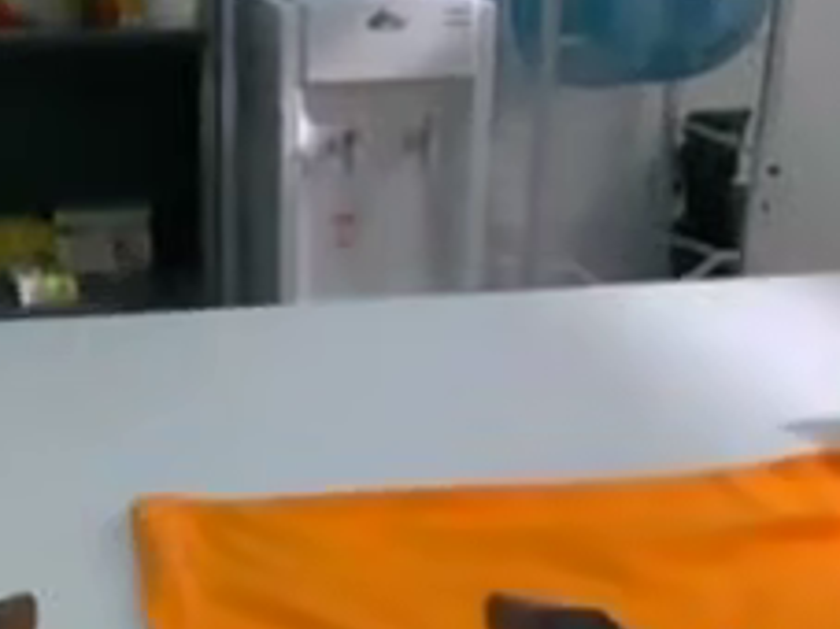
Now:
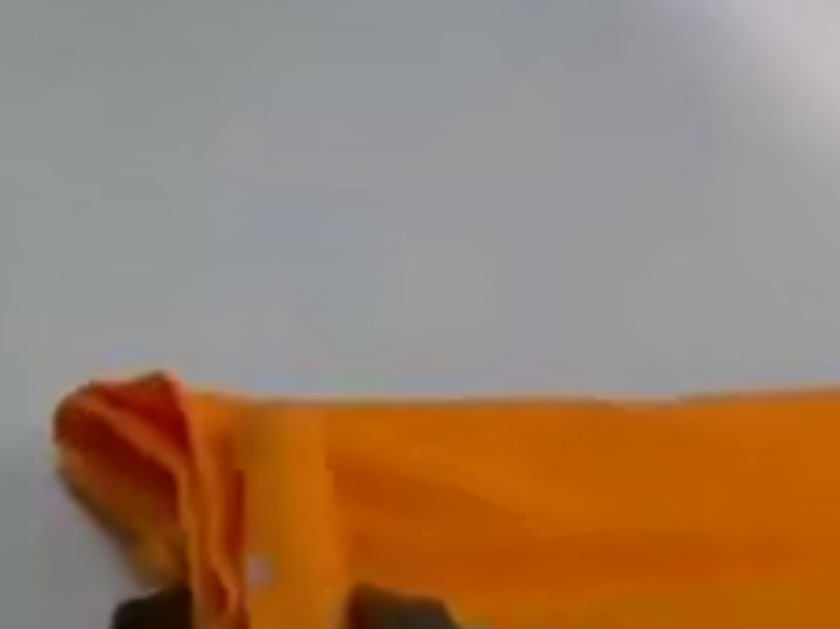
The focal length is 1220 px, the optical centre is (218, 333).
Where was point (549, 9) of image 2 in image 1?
[512, 358]
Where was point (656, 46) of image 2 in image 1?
[614, 377]
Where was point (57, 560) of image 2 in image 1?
out of view
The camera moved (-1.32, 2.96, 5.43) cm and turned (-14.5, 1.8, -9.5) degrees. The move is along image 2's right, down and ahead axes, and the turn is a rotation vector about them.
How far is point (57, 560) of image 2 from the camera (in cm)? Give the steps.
Same point in image 1: out of view, so can't triangulate
Estimated depth ~ 24.0 cm
